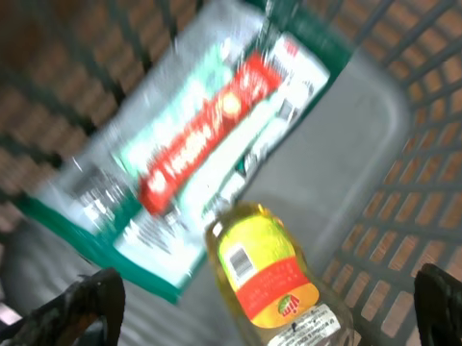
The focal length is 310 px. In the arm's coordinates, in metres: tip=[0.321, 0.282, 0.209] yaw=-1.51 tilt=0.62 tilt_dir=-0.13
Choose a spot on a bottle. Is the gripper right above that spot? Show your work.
Bottle: at (290, 312)
Going straight down, the gripper lands at: (252, 251)
Error right in the picture ≈ 0.019 m
Error up in the picture ≈ -0.029 m
Picture right, in the arm's axes = (cos(yaw), sin(yaw)) = (cos(-1.51), sin(-1.51)) = (0.061, -0.998)
Picture up, in the arm's axes = (-sin(yaw), cos(yaw)) = (0.998, 0.061)
Move = error right × picture right + error up × picture up = 0.019 × (0.061, -0.998) + (-0.029) × (0.998, 0.061) = (-0.028, -0.021) m
Goal = tip + move = (0.321, 0.282) + (-0.028, -0.021) = (0.293, 0.261) m
Length of the move = √((-0.028)² + (-0.021)²) = 0.035 m
Lined up (within 0.02 m)? 0.035 ≥ 0.02, so no
